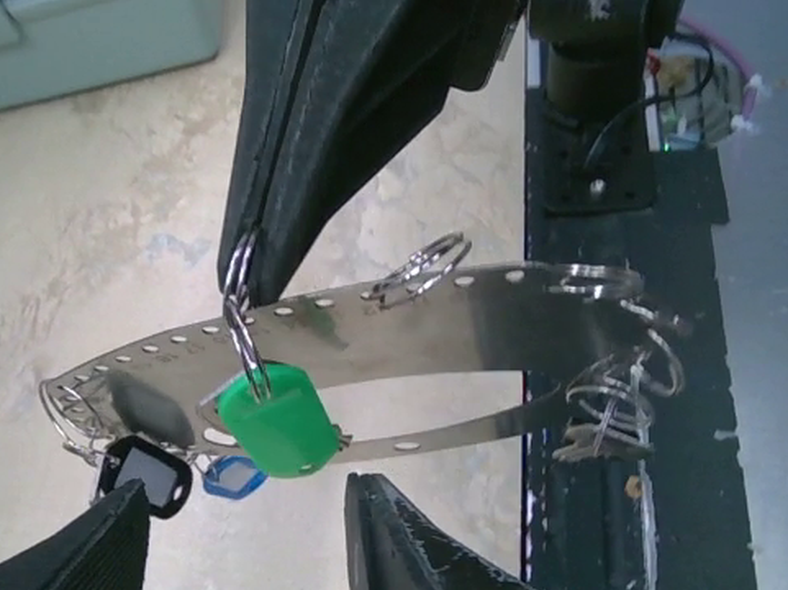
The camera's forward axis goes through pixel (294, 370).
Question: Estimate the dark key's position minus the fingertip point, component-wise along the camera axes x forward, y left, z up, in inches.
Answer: (0.9, 0.9, -0.1)

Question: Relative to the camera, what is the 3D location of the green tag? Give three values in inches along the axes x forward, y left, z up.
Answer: (6.2, 0.1, -0.5)

